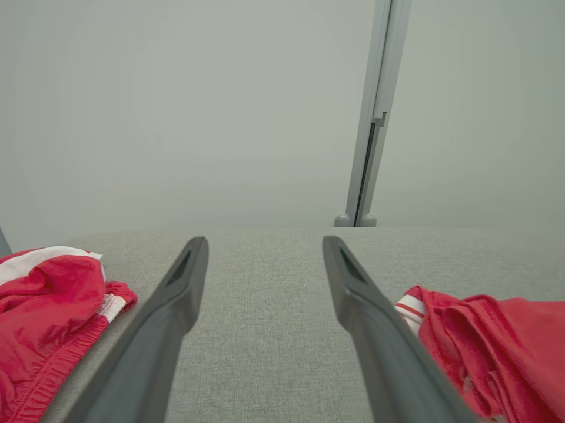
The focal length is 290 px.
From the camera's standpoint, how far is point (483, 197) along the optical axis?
0.799 metres

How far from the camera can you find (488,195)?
2.617ft

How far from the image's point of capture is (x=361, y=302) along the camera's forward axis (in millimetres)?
76

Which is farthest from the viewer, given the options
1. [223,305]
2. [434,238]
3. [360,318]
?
[434,238]

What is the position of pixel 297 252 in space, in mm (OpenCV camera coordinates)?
(20, 53, 373)

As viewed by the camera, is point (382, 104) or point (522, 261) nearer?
point (522, 261)

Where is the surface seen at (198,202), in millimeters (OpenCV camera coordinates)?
(-223, -24, 766)

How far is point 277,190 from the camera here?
2.509 feet

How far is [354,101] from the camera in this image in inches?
26.89

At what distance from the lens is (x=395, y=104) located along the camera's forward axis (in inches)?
27.08

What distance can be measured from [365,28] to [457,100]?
0.897 ft

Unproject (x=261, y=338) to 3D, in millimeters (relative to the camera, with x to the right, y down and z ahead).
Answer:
(-18, 108, 239)

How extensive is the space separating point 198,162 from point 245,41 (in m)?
0.290

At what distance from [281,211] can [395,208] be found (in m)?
0.316

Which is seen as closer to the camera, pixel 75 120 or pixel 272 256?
pixel 272 256

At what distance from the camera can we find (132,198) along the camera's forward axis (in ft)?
2.464

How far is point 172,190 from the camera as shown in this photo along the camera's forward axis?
0.748 m

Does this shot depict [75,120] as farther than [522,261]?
Yes

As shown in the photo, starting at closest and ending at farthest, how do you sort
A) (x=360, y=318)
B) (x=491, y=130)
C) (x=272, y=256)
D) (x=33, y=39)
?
(x=360, y=318), (x=272, y=256), (x=33, y=39), (x=491, y=130)

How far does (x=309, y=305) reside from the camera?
277mm

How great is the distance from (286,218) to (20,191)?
0.709 metres

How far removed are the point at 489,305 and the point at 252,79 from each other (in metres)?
0.609

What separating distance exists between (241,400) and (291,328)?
7.5 centimetres
